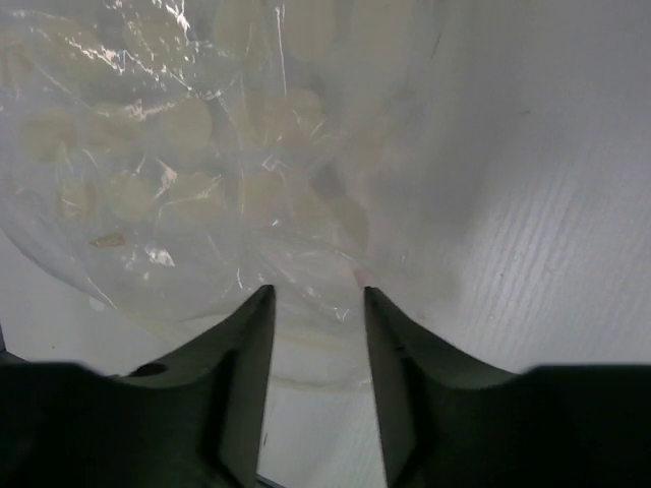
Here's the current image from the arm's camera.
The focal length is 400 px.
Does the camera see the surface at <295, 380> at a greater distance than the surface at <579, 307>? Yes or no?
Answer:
yes
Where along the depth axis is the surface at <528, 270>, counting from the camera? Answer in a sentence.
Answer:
The depth of the surface at <528, 270> is 0.186 m.
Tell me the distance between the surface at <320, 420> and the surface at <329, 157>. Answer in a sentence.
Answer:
As the crow flies, the surface at <320, 420> to the surface at <329, 157> is 0.175 m.
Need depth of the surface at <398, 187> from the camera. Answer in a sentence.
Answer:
Relative to the camera, the surface at <398, 187> sits at a depth of 0.194 m.
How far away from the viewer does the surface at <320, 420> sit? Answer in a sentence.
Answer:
From the viewpoint of this photo, the surface at <320, 420> is 0.266 m away.
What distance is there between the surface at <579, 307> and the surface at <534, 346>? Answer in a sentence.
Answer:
The vector from the surface at <579, 307> to the surface at <534, 346> has a length of 0.029 m.
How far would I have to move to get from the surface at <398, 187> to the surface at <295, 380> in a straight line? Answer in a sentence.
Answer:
distance from the surface at <398, 187> to the surface at <295, 380> is roughly 0.146 m
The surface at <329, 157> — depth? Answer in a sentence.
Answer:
In this image, the depth of the surface at <329, 157> is roughly 0.201 m.
